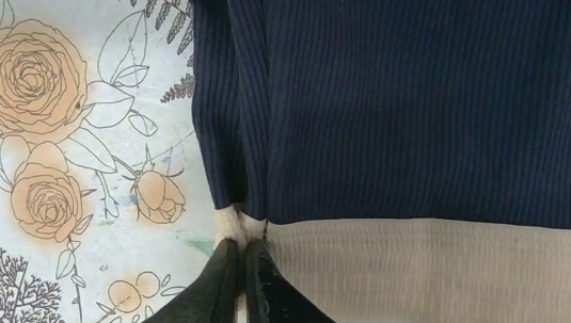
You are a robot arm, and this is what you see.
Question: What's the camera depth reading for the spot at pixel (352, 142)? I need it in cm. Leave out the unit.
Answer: 14.7

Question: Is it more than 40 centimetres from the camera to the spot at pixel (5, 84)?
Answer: No.

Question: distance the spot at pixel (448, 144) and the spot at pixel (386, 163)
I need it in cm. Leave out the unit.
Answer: 2.0

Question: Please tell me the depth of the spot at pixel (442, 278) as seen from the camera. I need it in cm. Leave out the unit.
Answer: 15.2

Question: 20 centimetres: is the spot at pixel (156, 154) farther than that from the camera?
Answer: No.

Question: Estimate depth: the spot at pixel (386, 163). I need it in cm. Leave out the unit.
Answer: 14.8

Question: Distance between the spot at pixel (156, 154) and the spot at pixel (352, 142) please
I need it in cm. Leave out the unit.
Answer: 6.4

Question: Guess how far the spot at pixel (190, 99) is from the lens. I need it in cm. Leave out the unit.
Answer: 15.1

